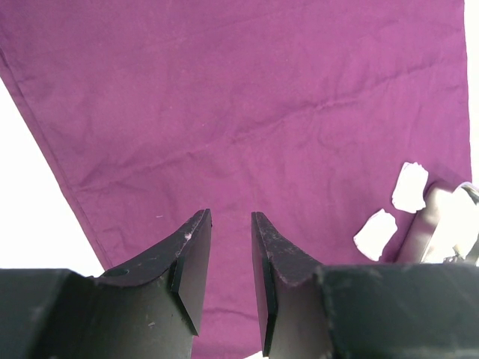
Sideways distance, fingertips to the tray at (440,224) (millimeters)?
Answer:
Right: 317 millimeters
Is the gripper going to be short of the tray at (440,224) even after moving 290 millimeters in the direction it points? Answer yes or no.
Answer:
No
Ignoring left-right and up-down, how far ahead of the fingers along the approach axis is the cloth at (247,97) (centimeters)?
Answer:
Around 21.2 centimeters
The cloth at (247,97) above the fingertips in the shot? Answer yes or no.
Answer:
Yes
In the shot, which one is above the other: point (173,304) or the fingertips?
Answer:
The fingertips
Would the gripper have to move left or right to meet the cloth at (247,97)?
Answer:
Right
